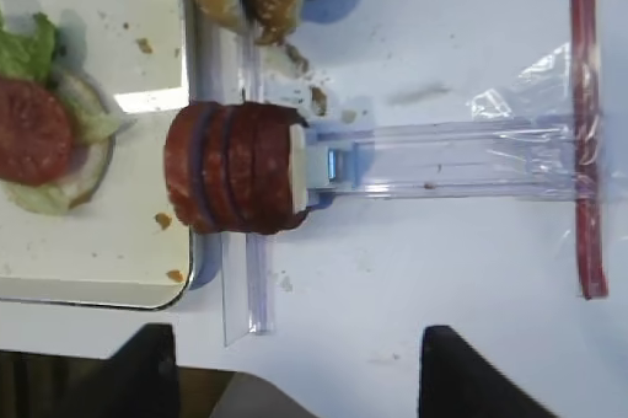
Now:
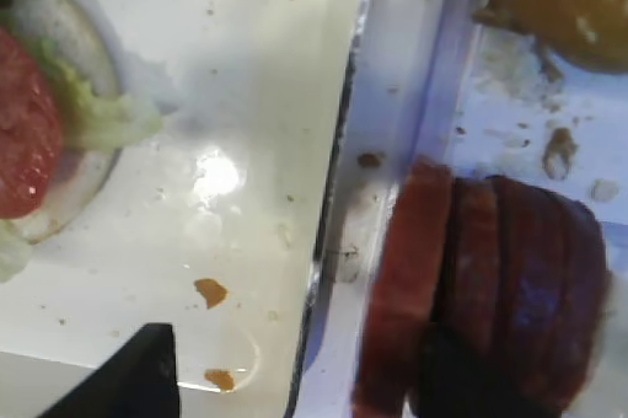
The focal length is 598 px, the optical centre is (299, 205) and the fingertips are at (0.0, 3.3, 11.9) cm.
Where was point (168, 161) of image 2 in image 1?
[135, 151]
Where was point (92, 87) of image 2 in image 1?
[86, 111]
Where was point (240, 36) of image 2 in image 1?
[156, 81]
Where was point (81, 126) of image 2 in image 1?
[83, 130]
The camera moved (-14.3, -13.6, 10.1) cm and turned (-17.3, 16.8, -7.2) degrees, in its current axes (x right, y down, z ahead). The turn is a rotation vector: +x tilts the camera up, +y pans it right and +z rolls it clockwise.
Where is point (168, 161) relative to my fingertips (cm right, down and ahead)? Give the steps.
In image 1: (135, 151)
Lens distortion: small
Without the rotation = (135, 151) rotated by (17.3, -16.8, 7.2) degrees = (-80, -105)
Disparity in y = -105 - 161 = -266 px
Pixels from centre = -105 - 205 = -310 px
Depth = (focal length * move down - pixels from centre * move ahead) / disparity = (598 * (-13.6) - (-310) * 10.1) / (-266) = (-8132.8 - (-3131)) / (-266) = -5001.8 / (-266) = 18.8 cm
Right of the camera = (x - centre x) * depth / focal length = (168 - 299) * 18.8 / 598 = -4.1 cm
Down from the camera = (y - centre y) * depth / focal length = (161 - 205) * 18.8 / 598 = -1.4 cm
Offset = (right, down, depth) - fingertips = (-4.1, -1.4, 18.8) - (0.0, 3.3, 11.9) = (-4.1, -4.7, 6.9) cm
If I closed now, would that point be between the fingertips? no
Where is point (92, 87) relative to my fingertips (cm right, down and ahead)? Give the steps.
In image 1: (86, 111)
Lens distortion: small
Without the rotation = (86, 111) rotated by (17.3, -16.8, 7.2) degrees = (-154, -177)
Disparity in y = -177 - 87 = -264 px
Pixels from centre = -177 - 205 = -382 px
Depth = (focal length * move down - pixels from centre * move ahead) / disparity = (598 * (-13.6) - (-382) * 10.1) / (-264) = (-8132.8 - (-3858.2)) / (-264) = -4274.6 / (-264) = 16.2 cm
Right of the camera = (x - centre x) * depth / focal length = (92 - 299) * 16.2 / 598 = -5.6 cm
Down from the camera = (y - centre y) * depth / focal length = (87 - 205) * 16.2 / 598 = -3.2 cm
Offset = (right, down, depth) - fingertips = (-5.6, -3.2, 16.2) - (0.0, 3.3, 11.9) = (-5.6, -6.5, 4.3) cm
If I closed now, would that point be between the fingertips? no
